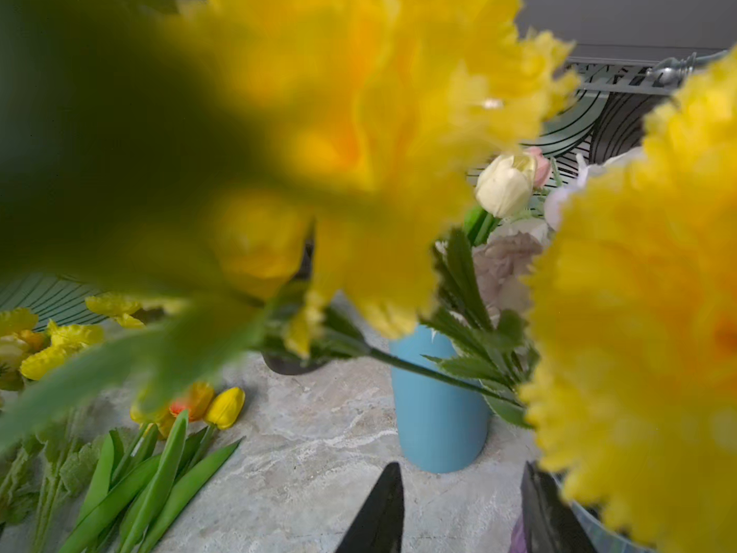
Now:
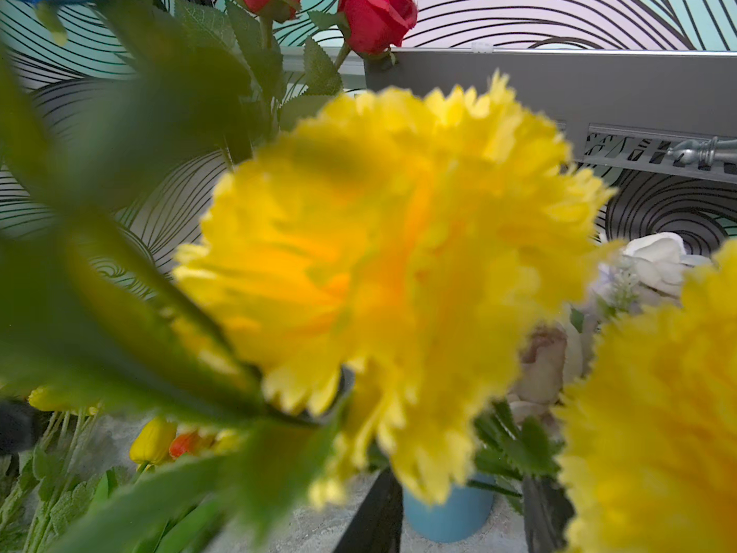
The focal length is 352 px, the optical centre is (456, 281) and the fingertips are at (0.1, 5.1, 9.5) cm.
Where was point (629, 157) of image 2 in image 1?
[609, 81]
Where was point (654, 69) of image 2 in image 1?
out of view
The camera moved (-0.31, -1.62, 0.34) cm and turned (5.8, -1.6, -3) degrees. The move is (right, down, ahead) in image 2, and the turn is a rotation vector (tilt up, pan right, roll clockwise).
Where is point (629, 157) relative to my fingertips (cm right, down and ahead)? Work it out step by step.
In image 1: (609, 81)
Lens distortion: small, but non-square pixels can throw off triangulation
Estimated depth ≈ 23.7 cm
Right of the camera ≈ 11.6 cm
Down from the camera ≈ -7.8 cm
Offset = (right, down, depth) − fingertips = (11.6, -7.8, 23.7) − (0.1, 5.1, 9.5) = (11.5, -12.9, 14.2) cm
Between the fingers? no
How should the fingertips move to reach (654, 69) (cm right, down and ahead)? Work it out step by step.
In image 1: out of view, so can't triangulate
Estimated depth ≈ 20.6 cm
Right of the camera ≈ 11.6 cm
Down from the camera ≈ -11.6 cm
Offset = (right, down, depth) − fingertips = (11.6, -11.6, 20.6) − (0.1, 5.1, 9.5) = (11.5, -16.7, 11.1) cm
Between the fingers? no
